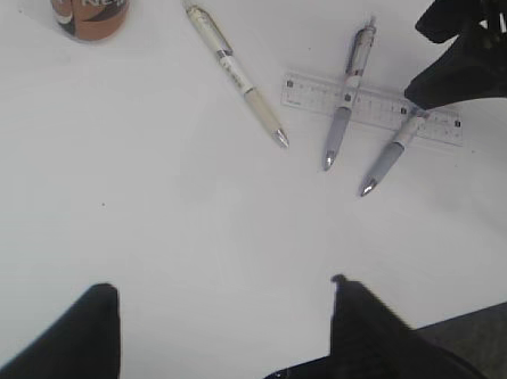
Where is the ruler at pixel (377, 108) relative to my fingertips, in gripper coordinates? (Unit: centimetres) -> The TCP reaches the ruler at pixel (377, 108) after a tool-frame translation of 13.1cm right, 4.6cm down and 36.6cm forward.
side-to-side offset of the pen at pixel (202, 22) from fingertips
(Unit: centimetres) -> The lateral offset of the pen at pixel (202, 22) from the gripper fingertips is 1.7cm left.
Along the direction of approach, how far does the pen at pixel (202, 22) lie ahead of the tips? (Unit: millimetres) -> The along-axis distance from the fingertips to the pen at pixel (202, 22) works out to 369mm.
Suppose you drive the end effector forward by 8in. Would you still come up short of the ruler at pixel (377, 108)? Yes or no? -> Yes.
